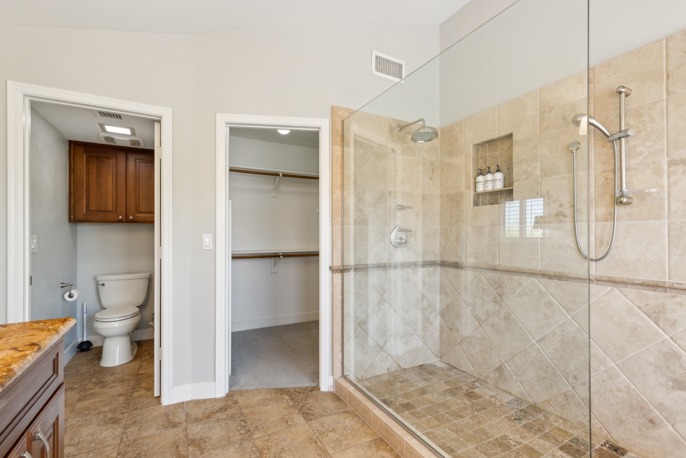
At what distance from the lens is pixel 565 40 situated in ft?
4.23

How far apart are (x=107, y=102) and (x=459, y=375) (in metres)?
2.59

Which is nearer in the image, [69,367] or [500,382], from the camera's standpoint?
[500,382]

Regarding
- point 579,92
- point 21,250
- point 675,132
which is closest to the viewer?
point 579,92

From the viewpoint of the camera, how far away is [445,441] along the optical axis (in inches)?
59.4

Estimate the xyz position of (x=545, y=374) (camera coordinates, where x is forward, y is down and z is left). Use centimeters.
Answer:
(135, 60, -84)

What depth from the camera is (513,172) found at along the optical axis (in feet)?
4.78

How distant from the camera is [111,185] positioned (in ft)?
10.3

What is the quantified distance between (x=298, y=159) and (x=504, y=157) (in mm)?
2911

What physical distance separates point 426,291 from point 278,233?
2.44m

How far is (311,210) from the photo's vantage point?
4.18 m

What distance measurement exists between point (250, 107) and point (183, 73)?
0.46m

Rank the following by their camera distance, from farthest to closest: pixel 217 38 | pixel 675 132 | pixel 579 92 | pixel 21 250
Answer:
pixel 217 38 → pixel 21 250 → pixel 675 132 → pixel 579 92

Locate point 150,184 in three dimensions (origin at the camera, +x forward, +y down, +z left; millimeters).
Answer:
(3287, -445, 1933)

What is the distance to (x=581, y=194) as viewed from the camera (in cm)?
123

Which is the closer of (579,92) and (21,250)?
(579,92)

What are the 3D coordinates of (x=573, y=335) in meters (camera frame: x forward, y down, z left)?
(1.23, 0.40, -0.87)

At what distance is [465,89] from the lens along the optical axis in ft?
5.54

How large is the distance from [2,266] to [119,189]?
1.57 m

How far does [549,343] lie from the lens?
4.32 feet

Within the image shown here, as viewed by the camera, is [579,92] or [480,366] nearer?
[579,92]

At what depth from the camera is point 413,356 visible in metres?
1.98

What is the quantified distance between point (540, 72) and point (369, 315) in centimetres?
163
